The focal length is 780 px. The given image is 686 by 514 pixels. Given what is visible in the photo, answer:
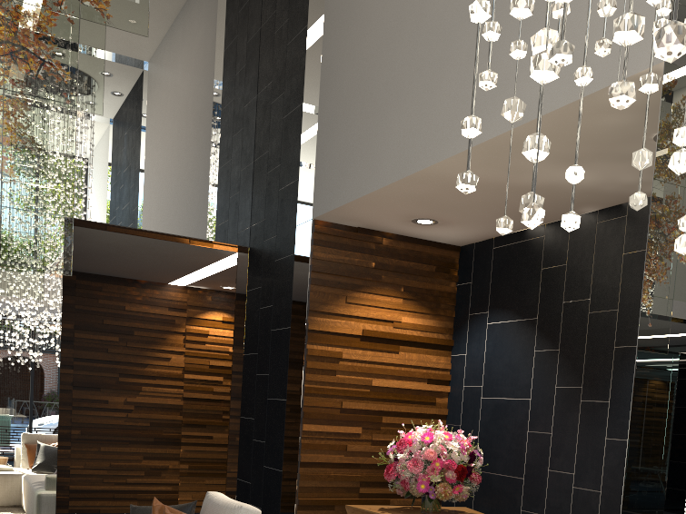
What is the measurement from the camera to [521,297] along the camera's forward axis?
5.73 metres

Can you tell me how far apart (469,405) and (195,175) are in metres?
3.04

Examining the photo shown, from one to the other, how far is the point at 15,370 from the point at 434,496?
11.3 ft

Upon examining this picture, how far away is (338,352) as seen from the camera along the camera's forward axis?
19.4ft

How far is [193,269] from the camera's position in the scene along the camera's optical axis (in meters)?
8.64

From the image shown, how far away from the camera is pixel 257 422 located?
6.55m

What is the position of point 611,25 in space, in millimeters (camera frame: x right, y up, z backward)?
(1079, 889, -3482)

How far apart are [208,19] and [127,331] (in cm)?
378

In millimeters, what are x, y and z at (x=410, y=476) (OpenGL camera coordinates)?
(453, -1441, -5130)

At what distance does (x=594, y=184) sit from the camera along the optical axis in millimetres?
4697

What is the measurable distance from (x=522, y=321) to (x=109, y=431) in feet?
18.5

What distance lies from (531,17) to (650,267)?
1482 mm

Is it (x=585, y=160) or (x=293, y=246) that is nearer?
(x=585, y=160)

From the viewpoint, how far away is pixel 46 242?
5.61 metres

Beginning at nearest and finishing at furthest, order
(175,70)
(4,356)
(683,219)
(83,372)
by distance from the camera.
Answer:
(683,219) < (4,356) < (175,70) < (83,372)

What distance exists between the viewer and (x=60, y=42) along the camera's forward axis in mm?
5870

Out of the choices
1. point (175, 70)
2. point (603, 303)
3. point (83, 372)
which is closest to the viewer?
point (603, 303)

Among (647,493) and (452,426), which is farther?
(452,426)

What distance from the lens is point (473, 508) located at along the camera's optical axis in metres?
5.76

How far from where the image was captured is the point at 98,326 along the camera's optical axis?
9.39m

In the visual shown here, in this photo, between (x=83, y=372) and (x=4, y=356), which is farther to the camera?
(x=83, y=372)

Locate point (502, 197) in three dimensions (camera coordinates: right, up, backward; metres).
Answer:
(0.99, 0.35, -5.09)

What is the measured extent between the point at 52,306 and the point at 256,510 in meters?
3.04
